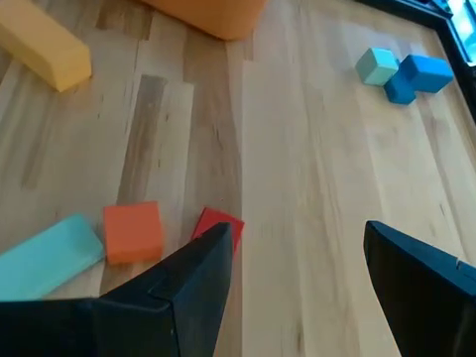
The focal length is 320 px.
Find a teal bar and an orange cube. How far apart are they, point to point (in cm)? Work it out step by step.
Teal bar: at (33, 260), depth ≈ 17.3 cm
Orange cube: at (134, 230), depth ≈ 18.4 cm
Gap across the image ≈ 5.2 cm
Depth gap = 18.4 − 17.3 = 1.1 cm
Straight-line distance = √(gap across the image² + depth gap²) = √(5.2² + 1.1²) = 5.3 cm
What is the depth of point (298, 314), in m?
0.226
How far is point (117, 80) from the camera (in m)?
0.259
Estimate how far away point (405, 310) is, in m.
0.080
